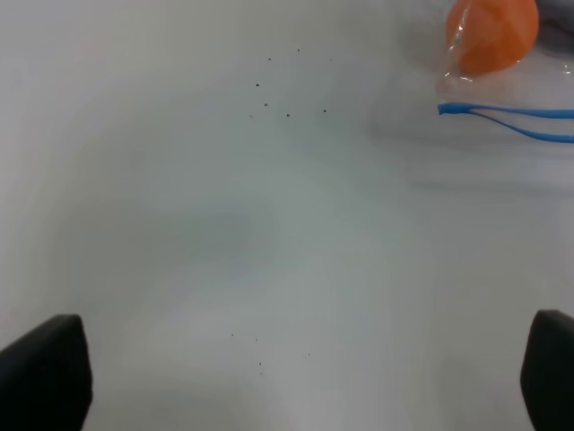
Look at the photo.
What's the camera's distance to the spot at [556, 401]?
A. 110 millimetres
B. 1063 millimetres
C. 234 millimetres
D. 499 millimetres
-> A. 110 millimetres
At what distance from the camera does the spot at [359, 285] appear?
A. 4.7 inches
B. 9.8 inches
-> B. 9.8 inches
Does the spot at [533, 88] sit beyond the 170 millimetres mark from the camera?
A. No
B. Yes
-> B. Yes
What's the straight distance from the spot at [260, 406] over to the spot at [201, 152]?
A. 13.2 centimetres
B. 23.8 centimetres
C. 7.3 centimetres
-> A. 13.2 centimetres
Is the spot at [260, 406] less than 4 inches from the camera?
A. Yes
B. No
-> B. No
